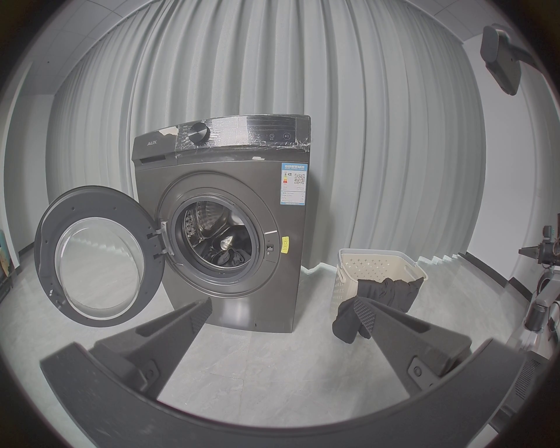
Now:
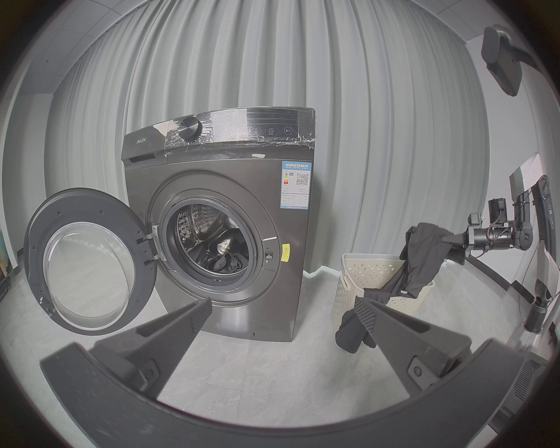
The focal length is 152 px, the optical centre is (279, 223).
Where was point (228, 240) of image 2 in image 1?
[231, 237]
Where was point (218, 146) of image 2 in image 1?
[225, 149]
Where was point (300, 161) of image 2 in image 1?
[298, 163]
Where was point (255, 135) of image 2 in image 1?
[257, 140]
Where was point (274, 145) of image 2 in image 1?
[274, 148]
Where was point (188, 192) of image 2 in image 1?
[197, 191]
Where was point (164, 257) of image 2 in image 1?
[171, 251]
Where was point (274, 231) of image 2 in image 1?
[274, 225]
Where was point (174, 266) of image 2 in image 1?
[181, 260]
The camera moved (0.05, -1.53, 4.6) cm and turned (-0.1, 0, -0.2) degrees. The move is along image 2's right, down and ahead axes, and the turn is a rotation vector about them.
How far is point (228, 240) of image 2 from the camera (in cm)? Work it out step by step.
In image 1: (231, 237)
Lens distortion: small
Without the rotation = (231, 237) rotated by (0.1, 0, 0.2) degrees = (231, 237)
Shift in x = 231 − 228 = 3 px, too small to triangulate
Depth ≈ 75.4 cm
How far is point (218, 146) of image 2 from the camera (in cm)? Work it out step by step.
In image 1: (225, 149)
Lens distortion: too large to triangulate
Depth ≈ 31.7 cm
